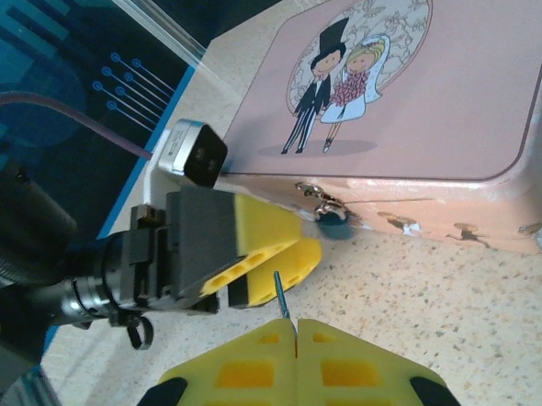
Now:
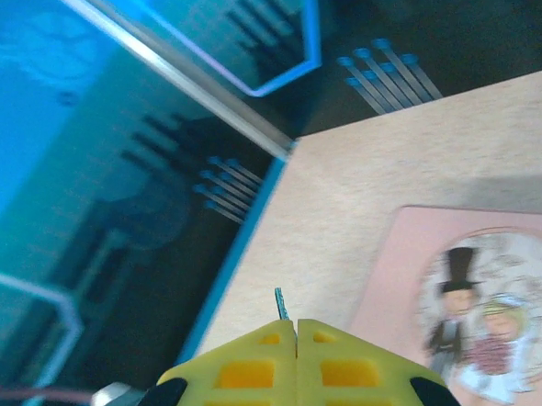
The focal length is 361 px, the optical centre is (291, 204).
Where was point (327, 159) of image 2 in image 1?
[235, 48]
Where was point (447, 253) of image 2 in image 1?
[323, 32]
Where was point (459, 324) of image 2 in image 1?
[326, 80]
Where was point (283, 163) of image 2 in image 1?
[193, 70]
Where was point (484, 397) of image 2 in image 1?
[341, 120]
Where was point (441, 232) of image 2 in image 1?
[318, 21]
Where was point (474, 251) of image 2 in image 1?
[345, 20]
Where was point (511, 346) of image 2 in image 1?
[367, 74]
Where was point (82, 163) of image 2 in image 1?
out of view
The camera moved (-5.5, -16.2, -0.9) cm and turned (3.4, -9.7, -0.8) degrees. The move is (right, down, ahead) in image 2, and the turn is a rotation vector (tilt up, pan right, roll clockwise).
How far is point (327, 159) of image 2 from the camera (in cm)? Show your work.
Match in image 1: (235, 48)
Lens distortion: small
With the camera's turn undone = (235, 48) rotated by (-3.4, 9.7, 0.8) degrees = (299, 74)
Shift in y = 74 − 159 = -85 px
Pixels from centre = 74 − 204 = -130 px
Depth = (focal length × move down − pixels from centre × move ahead) / shift = (361 × (-16.2) − (-130) × (-0.9)) / (-85) = (-5848.2 − 117) / (-85) = -5965.2 / (-85) = 70.2 cm
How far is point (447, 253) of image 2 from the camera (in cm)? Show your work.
Match in image 1: (323, 32)
Lens distortion: small
With the camera's turn undone = (323, 32) rotated by (-3.4, 9.7, 0.8) degrees = (387, 54)
Shift in y = 54 − 253 = -199 px
Pixels from centre = 54 − 204 = -150 px
Depth = (focal length × move down − pixels from centre × move ahead) / shift = (361 × (-16.2) − (-150) × (-0.9)) / (-199) = (-5848.2 − 135) / (-199) = -5983.2 / (-199) = 30.1 cm
